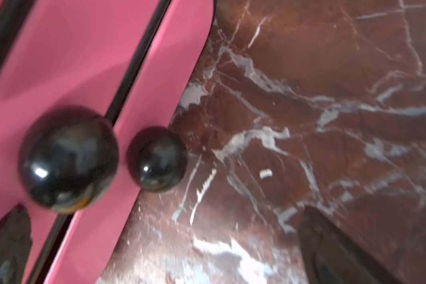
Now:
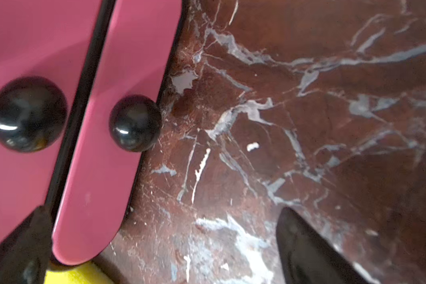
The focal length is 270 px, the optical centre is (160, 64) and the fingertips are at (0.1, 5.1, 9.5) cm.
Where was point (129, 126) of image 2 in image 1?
[153, 163]
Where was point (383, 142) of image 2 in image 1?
[394, 185]
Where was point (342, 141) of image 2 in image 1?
[356, 179]
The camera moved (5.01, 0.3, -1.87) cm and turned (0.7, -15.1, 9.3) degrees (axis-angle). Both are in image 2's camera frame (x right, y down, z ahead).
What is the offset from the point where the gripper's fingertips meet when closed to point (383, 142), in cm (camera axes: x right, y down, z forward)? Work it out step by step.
In image 1: (394, 185)
Lens distortion: small
Without the rotation = (394, 185) rotated by (-0.7, 15.1, -9.3) degrees = (590, 173)
Parallax in x = 590 − 383 = 207 px
Pixels from centre = 590 − 160 = 430 px
Depth = (focal length × move right − pixels from centre × move ahead) / parallax = (270 × 5.01 − 430 × (-1.87)) / 207 = (1352.7 − (-804.1)) / 207 = 2156.8 / 207 = 10.4 cm
Right of the camera ≈ 8.6 cm
Down from the camera ≈ 2.8 cm
Offset = (right, down, depth) − fingertips = (8.6, 2.8, 10.4) − (0.1, 5.1, 9.5) = (8.5, -2.3, 0.9) cm
Between the fingers? no
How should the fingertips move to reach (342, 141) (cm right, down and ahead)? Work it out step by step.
In image 1: (356, 179)
Lens distortion: small
Without the rotation = (356, 179) rotated by (-0.7, 15.1, -9.3) degrees = (520, 168)
Parallax in x = 520 − 342 = 178 px
Pixels from centre = 520 − 160 = 360 px
Depth = (focal length × move right − pixels from centre × move ahead) / parallax = (270 × 5.01 − 360 × (-1.87)) / 178 = (1352.7 − (-673.2)) / 178 = 2025.9 / 178 = 11.4 cm
Right of the camera ≈ 7.7 cm
Down from the camera ≈ 3.0 cm
Offset = (right, down, depth) − fingertips = (7.7, 3.0, 11.4) − (0.1, 5.1, 9.5) = (7.6, -2.1, 1.9) cm
Between the fingers? no
